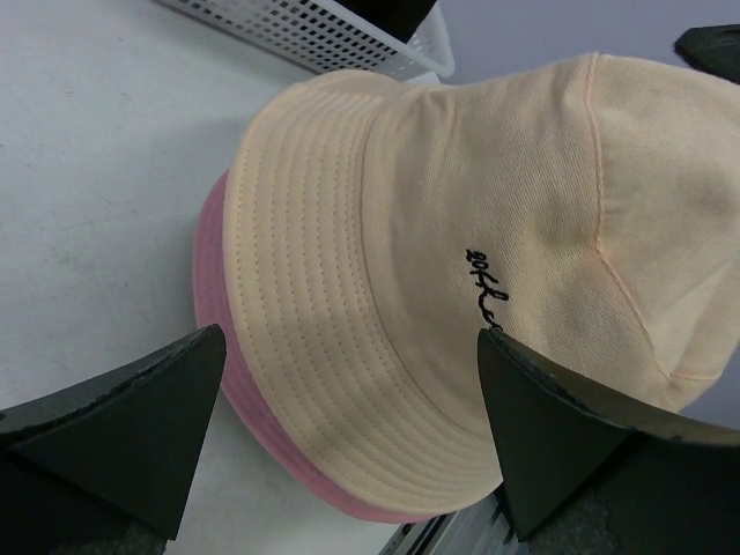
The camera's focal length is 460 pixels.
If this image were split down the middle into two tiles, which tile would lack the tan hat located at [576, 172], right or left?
left
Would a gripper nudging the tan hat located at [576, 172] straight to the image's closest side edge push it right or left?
right
